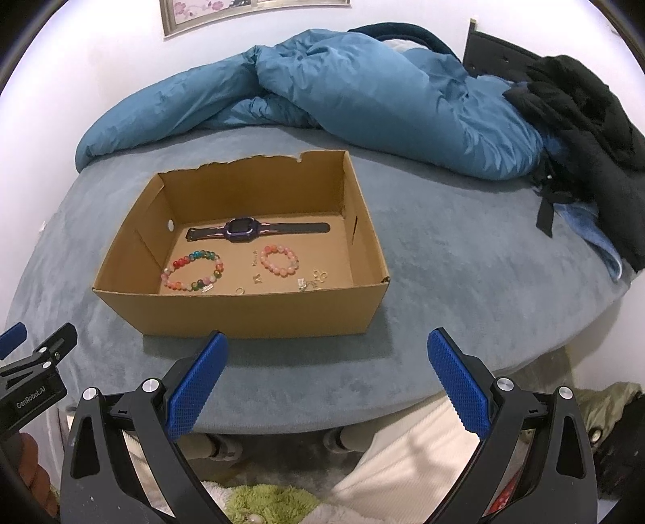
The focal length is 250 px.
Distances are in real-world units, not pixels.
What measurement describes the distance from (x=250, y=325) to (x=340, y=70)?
470 mm

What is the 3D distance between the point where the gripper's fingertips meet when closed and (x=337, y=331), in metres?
0.135

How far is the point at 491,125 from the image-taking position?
0.447 m

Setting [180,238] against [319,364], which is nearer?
[319,364]

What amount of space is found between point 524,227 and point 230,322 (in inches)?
21.38

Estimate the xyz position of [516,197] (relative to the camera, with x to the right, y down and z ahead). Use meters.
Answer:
(0.444, -0.160, 0.447)

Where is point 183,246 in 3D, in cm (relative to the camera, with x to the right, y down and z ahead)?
(-22.9, -2.9, 34.3)

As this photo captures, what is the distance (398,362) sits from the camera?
10.04 inches

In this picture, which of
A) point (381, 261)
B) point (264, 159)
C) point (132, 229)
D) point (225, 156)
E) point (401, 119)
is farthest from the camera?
point (225, 156)

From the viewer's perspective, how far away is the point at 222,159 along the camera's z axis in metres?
0.512

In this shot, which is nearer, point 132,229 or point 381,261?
point 381,261

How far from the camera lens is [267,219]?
37.7 cm

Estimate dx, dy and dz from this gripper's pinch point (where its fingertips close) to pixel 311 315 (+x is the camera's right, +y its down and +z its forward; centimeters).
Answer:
(-1.6, 0.8, 8.8)

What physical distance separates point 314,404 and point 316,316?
0.096 meters

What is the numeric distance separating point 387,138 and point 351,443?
24.85 inches

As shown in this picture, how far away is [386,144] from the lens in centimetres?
46.4

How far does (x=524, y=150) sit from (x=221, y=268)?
0.692 meters

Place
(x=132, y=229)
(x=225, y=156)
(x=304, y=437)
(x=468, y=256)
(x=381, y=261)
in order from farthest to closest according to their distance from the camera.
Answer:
1. (x=304, y=437)
2. (x=225, y=156)
3. (x=468, y=256)
4. (x=132, y=229)
5. (x=381, y=261)

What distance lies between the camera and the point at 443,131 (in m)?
0.371

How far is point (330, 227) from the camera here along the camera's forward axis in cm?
37.1

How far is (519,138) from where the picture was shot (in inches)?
16.54

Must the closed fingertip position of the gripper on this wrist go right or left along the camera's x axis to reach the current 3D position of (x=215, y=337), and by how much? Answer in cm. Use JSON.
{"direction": "left", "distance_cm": 5.2}

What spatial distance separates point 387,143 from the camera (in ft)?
1.514

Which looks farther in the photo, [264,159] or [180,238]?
[180,238]

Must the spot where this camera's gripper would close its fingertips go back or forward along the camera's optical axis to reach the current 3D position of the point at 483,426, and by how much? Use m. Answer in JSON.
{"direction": "back", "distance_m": 0.075}

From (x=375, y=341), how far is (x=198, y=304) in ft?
0.622

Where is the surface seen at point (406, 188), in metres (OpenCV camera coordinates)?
(0.146, -0.144, 0.436)
